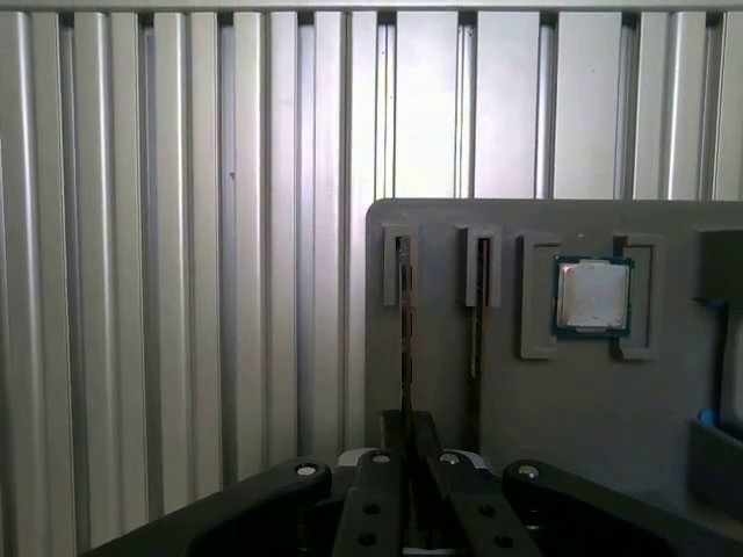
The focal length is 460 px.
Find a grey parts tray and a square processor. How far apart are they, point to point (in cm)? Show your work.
Grey parts tray: pixel (601, 409), depth: about 22.3 cm
Square processor: pixel (592, 284), depth: about 20.7 cm
Offset in the image plane: about 6.2 cm
Depth offset = 22.3 - 20.7 = 1.6 cm
Distance = sqrt(offset in the image plane^2 + depth offset^2) = sqrt(6.2^2 + 1.6^2) = 6.4 cm
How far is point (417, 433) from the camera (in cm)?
13.9
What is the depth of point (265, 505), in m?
0.09
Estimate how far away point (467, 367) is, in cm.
22.3
